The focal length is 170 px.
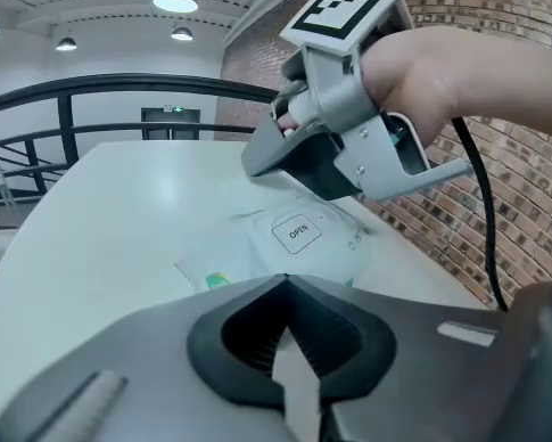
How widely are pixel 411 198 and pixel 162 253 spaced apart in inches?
40.21

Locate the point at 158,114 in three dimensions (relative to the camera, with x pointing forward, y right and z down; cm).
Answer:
(433.1, -387.7, -326.8)

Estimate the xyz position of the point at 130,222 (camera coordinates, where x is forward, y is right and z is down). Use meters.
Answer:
(0.192, -0.191, 0.009)

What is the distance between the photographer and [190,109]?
469.7cm

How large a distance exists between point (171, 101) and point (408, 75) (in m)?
6.41

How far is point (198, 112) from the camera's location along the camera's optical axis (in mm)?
4887

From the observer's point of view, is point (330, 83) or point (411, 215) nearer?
point (330, 83)

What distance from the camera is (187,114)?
15.665 ft

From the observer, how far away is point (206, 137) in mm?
5742

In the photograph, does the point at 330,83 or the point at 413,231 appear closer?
the point at 330,83

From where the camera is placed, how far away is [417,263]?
0.736 ft

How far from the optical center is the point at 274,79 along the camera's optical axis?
166.1 centimetres

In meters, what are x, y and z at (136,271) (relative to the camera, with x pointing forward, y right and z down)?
(0.150, -0.141, 0.056)

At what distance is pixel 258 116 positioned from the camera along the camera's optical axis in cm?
218.2

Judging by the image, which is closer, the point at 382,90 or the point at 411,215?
the point at 382,90

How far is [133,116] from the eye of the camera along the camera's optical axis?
3.97 m

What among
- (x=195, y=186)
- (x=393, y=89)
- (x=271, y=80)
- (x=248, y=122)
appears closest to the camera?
(x=393, y=89)

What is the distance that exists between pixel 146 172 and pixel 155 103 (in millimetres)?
6118

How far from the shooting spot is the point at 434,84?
6.8 cm

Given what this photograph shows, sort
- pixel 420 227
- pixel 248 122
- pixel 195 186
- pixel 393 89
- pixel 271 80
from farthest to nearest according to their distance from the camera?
pixel 248 122 > pixel 271 80 > pixel 420 227 > pixel 195 186 > pixel 393 89

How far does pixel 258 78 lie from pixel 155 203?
2.72 metres

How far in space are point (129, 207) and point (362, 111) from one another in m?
0.30

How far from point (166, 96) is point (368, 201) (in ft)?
20.14
